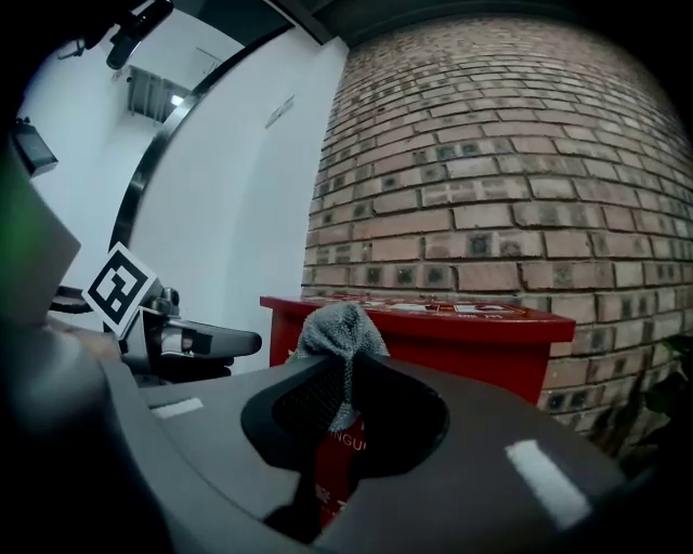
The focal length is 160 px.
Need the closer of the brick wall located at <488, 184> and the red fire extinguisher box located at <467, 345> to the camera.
The red fire extinguisher box.
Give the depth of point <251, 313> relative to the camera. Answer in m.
~0.389 metres.
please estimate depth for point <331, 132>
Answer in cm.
~56.2 centimetres.
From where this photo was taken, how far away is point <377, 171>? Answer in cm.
~40.8 centimetres.
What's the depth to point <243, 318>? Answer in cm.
~37.5 centimetres.
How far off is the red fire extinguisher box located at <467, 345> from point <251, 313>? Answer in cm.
~45.3 centimetres.
